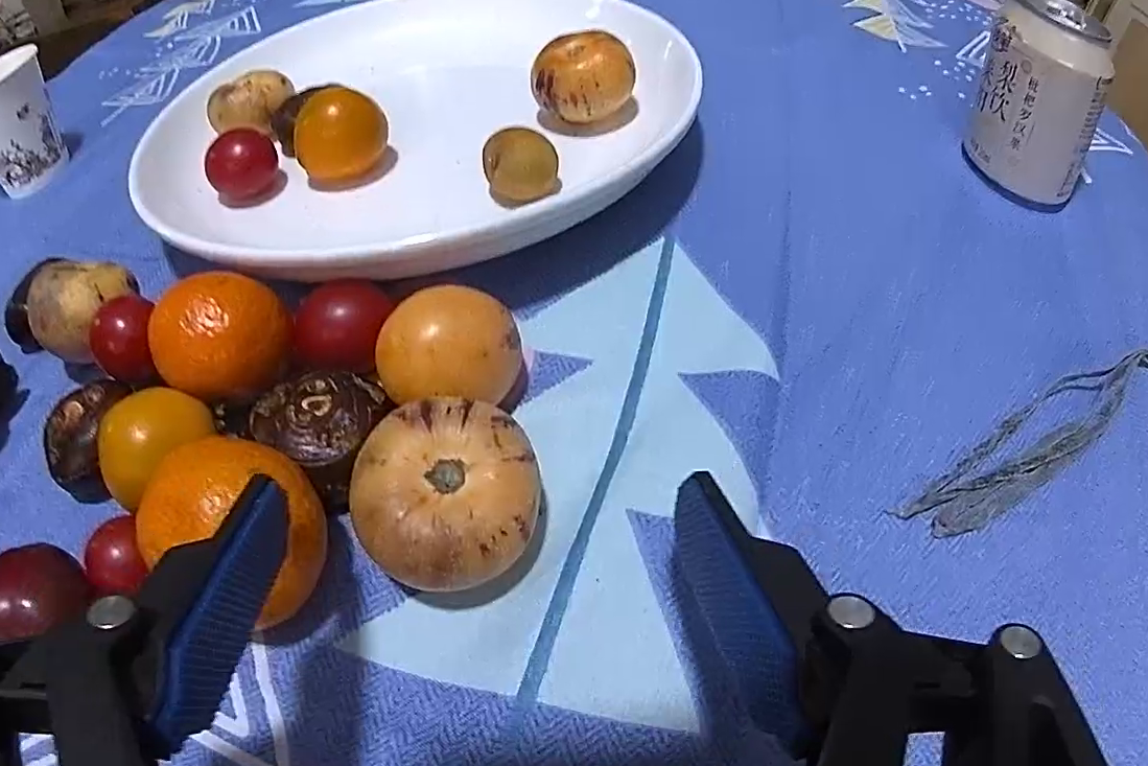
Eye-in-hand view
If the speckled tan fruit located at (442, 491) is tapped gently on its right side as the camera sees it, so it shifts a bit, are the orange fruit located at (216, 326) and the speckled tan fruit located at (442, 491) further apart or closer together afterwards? closer together
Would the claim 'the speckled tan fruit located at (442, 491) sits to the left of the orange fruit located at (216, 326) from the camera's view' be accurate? no
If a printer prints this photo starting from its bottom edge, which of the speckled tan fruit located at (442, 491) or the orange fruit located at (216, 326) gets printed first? the speckled tan fruit
